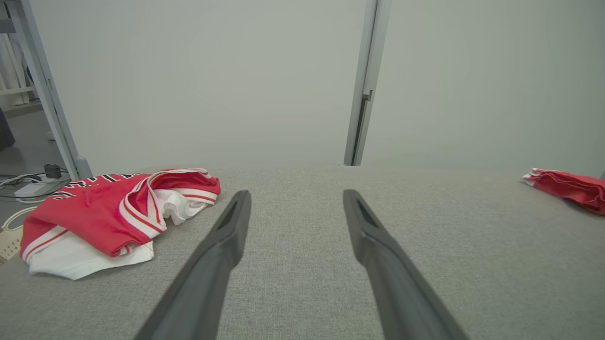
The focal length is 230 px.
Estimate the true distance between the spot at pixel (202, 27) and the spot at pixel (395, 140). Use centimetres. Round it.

70

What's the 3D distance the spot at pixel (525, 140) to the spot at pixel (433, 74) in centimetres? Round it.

47

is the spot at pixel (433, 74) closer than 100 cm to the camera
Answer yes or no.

yes

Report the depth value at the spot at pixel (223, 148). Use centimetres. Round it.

81

